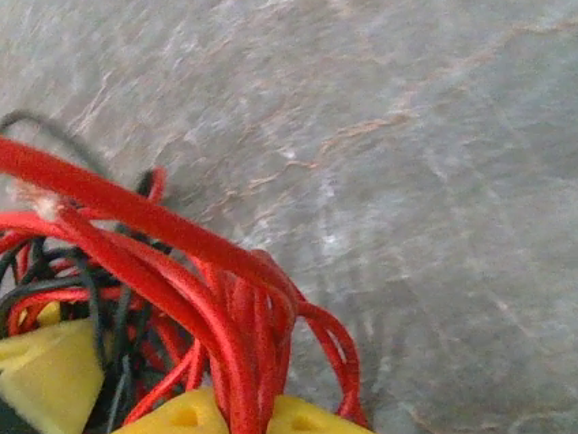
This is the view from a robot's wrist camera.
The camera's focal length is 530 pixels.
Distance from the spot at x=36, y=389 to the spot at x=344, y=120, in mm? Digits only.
117
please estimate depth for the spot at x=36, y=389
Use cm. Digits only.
14.7
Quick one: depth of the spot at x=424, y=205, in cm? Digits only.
13.5
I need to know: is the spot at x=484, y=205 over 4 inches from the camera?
Yes.
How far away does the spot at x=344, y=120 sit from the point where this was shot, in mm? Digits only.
154
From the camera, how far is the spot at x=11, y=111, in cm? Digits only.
29.0
